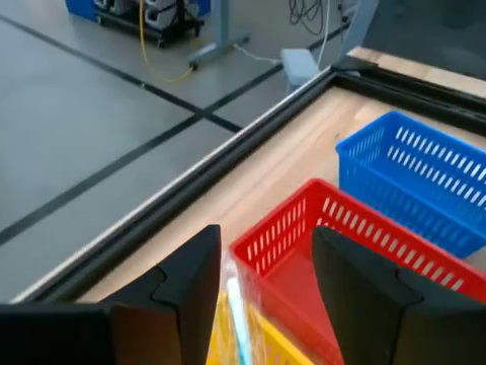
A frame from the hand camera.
Project the fingertip-to-red basket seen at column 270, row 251 vector onto the approach axis: how long is it? Reply in plain English. Answer: Roughly 14.1 cm.
Lateral shift needed to align the end effector with the red basket? Reply in plain English. Answer: Should be 1.6 cm right.
From the end effector's own viewpoint, up or down to point at the red basket? Reply in plain English. Answer: Down, in its own frame.
